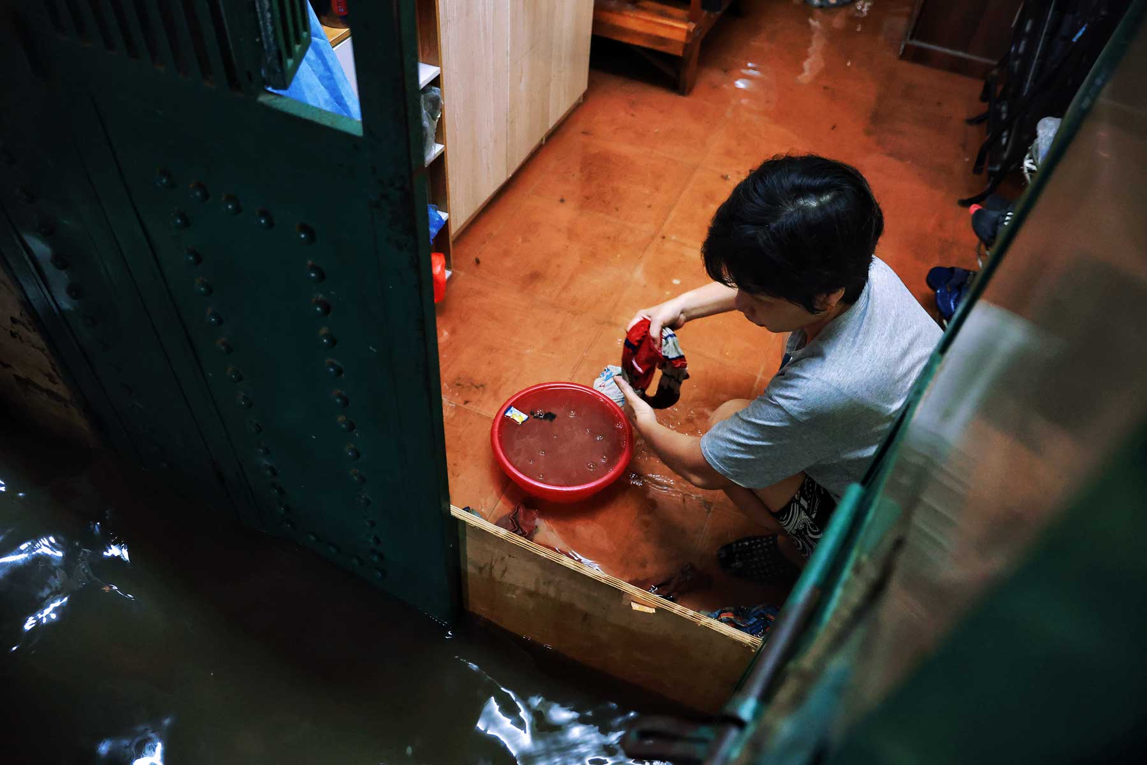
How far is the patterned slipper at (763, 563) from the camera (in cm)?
210.2
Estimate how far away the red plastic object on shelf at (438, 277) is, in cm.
264.5
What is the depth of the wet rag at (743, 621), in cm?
193.5
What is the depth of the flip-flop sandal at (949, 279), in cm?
287.3
